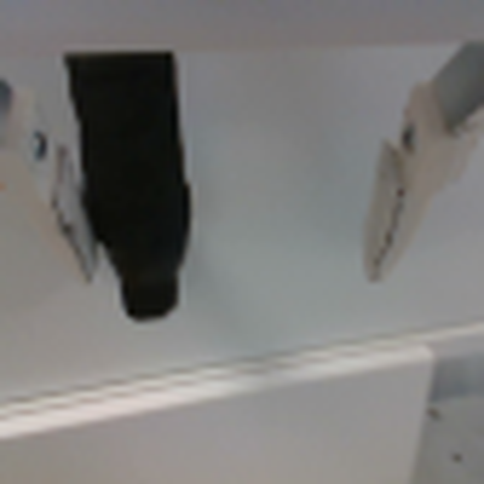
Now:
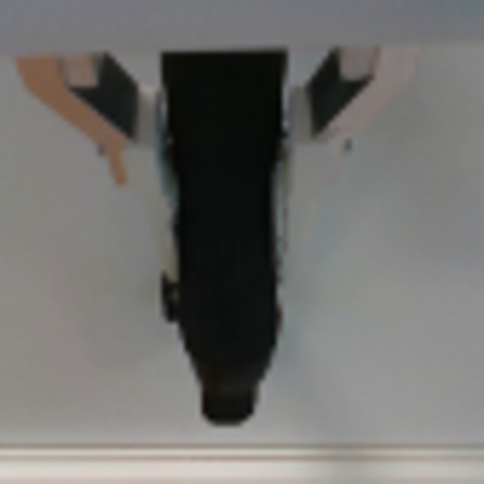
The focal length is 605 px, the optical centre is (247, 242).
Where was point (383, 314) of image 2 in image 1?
[263, 217]
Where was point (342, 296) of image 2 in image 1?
[223, 204]
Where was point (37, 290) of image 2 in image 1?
out of view
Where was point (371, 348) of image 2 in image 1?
[257, 254]
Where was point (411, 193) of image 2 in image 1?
[273, 89]
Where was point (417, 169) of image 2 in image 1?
[275, 65]
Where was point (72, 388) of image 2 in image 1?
out of view
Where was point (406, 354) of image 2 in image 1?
[289, 255]
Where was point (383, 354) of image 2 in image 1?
[268, 259]
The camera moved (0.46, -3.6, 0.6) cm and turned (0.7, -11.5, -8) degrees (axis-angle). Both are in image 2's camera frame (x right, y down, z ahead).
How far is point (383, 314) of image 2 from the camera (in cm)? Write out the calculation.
Same point in image 1: (263, 217)
Lens distortion: small
Without the rotation = (263, 217) rotated by (-0.7, 11.5, 8) degrees = (389, 235)
Parallax in y = 235 - 314 = -79 px
Pixels from centre = 235 - 242 = -7 px
Depth = (focal length · move down - pixels from centre · move ahead) / parallax = (605 · (-3.6) - (-7) · 0.6) / (-79) = (-2178 - (-4.2)) / (-79) = -2173.8 / (-79) = 27.5 cm
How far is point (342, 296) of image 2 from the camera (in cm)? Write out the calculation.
Same point in image 1: (223, 204)
Lens distortion: small
Without the rotation = (223, 204) rotated by (-0.7, 11.5, 8) degrees = (350, 217)
Parallax in y = 217 - 296 = -79 px
Pixels from centre = 217 - 242 = -25 px
Depth = (focal length · move down - pixels from centre · move ahead) / parallax = (605 · (-3.6) - (-25) · 0.6) / (-79) = (-2178 - (-15)) / (-79) = -2163 / (-79) = 27.4 cm
